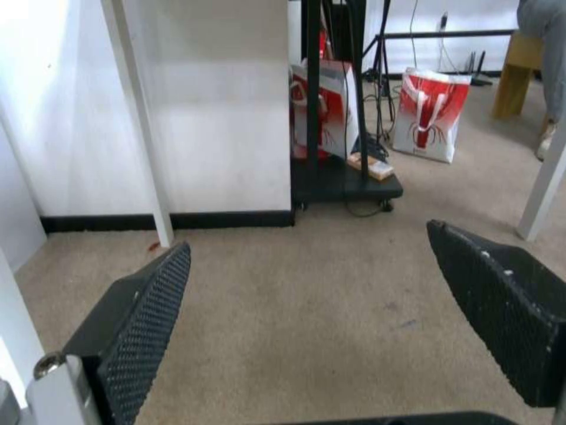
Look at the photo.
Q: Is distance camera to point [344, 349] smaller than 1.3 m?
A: yes
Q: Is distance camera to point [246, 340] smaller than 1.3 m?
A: yes
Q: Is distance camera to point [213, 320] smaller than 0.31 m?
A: no
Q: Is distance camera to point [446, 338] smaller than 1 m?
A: yes
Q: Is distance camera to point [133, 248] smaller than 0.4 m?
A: no
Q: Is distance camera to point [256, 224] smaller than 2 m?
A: yes
